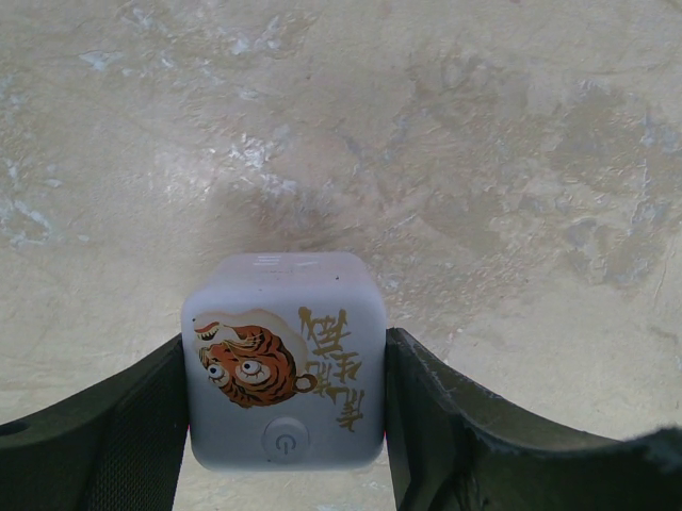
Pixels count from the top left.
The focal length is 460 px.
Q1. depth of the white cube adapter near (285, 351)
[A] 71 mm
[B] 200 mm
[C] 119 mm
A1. C

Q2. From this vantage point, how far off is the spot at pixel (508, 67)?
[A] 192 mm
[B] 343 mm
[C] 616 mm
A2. A

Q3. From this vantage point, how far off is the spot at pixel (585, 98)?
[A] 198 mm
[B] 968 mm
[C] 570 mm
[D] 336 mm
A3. A

